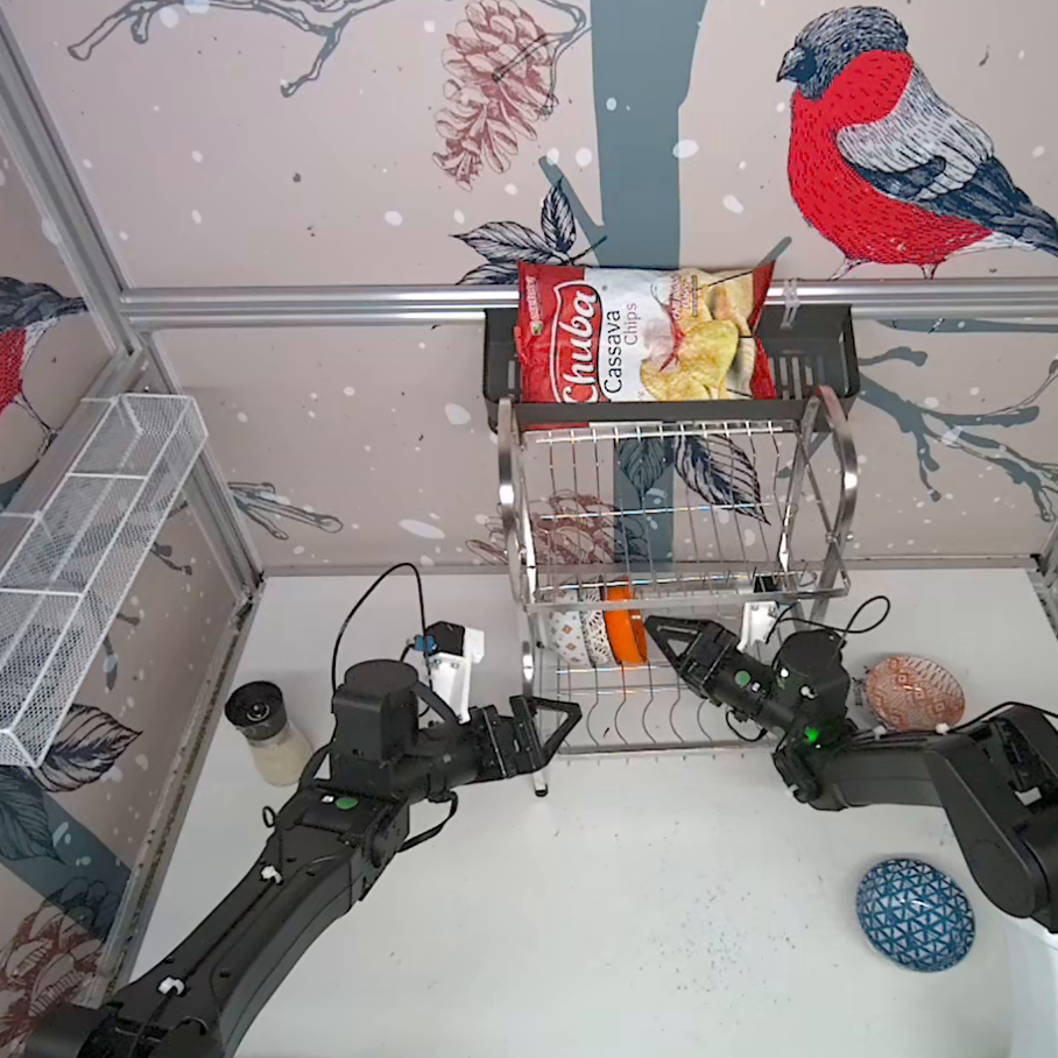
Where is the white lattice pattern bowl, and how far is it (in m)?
(597, 634), 1.005 m
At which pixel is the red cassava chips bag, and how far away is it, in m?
(586, 336), 0.910 m
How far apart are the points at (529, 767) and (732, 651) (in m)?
0.270
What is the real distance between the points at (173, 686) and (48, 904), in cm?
38.6
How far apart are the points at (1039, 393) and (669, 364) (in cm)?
52.1
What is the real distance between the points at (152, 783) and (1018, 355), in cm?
119.8
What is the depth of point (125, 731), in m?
0.990
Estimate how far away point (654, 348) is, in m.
0.912
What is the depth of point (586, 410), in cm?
91.6
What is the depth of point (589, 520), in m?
1.240
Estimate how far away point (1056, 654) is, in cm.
115.9
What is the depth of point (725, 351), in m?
0.907
